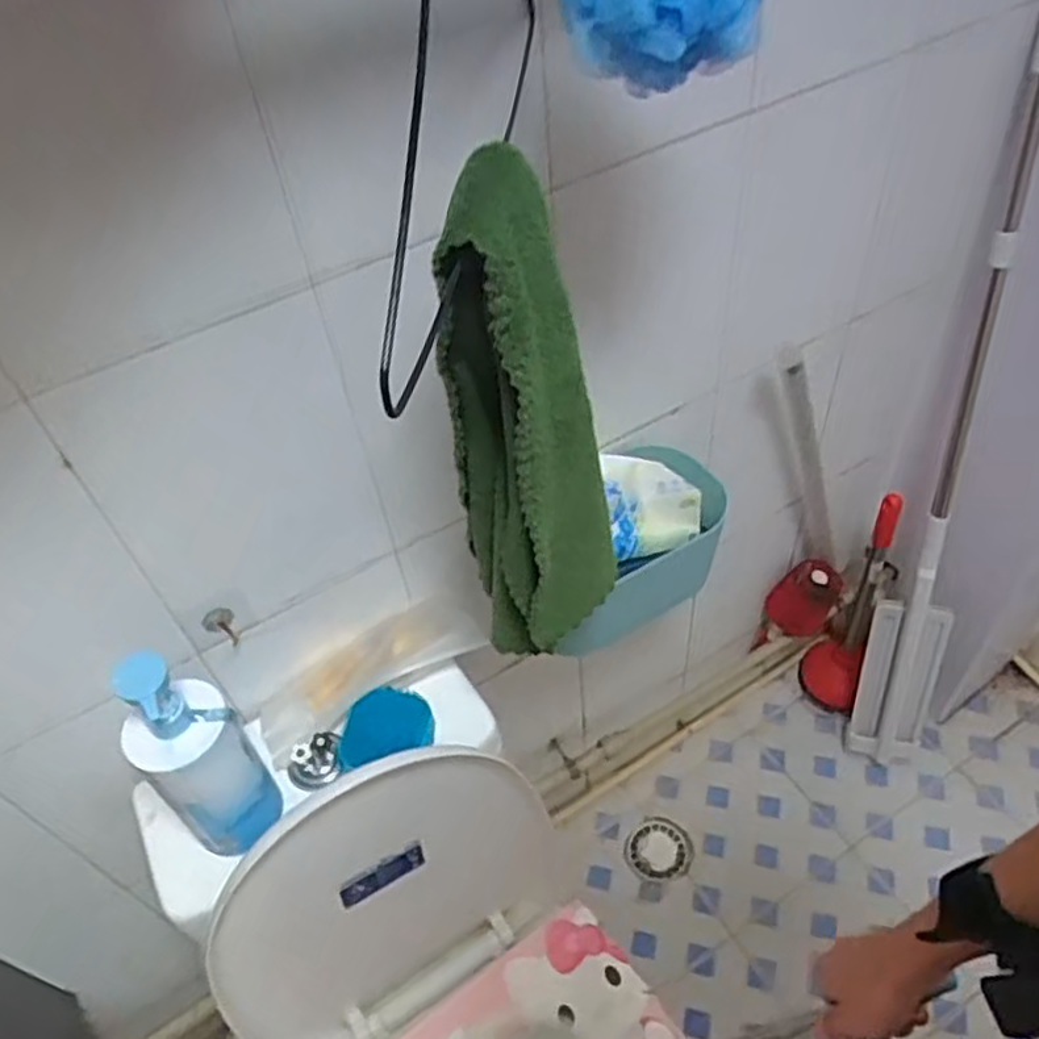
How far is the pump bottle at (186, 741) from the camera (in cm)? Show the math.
Edges: (118, 664), (268, 829)
Real span: about 17.6 cm
Span in the image = sqrt((268 - 118)^2 + (829 - 664)^2) = 223 px
Focal length: about 840 px
Distance = focal length * real span / span in the image = 840 * 17.6 / 223 = 66.3 cm
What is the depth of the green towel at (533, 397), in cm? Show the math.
Edges: (472, 154), (559, 643)
Real span: about 32.5 cm
Span in the image = sqrt((559 - 472)^2 + (643 - 154)^2) = 497 px
Distance = focal length * real span / span in the image = 840 * 32.5 / 497 = 54.9 cm
